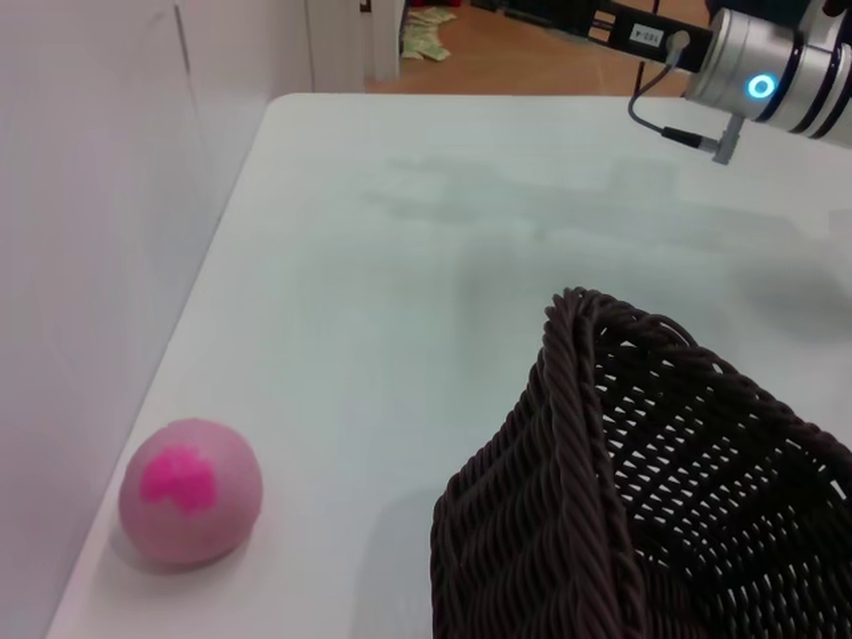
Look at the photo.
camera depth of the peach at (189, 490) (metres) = 0.35
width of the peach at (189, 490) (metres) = 0.06
